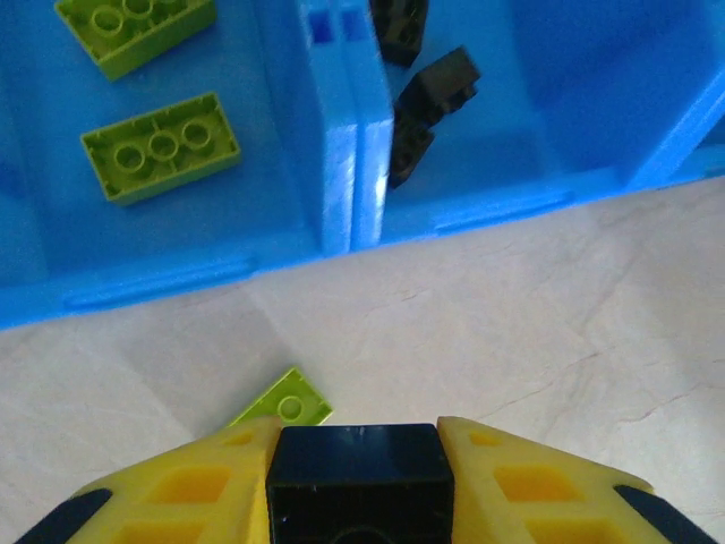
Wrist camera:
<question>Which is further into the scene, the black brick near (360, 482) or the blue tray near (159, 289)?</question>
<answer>the blue tray</answer>
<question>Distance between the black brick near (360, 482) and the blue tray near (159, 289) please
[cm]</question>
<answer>~14.2cm</answer>
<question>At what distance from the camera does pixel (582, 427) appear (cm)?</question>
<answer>~27.2cm</answer>
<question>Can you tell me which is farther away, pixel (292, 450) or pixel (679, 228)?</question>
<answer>pixel (679, 228)</answer>
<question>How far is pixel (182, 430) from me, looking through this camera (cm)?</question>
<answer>~22.6cm</answer>
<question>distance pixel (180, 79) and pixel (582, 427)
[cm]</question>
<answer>~30.6cm</answer>
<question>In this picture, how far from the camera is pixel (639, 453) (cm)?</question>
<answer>~27.9cm</answer>
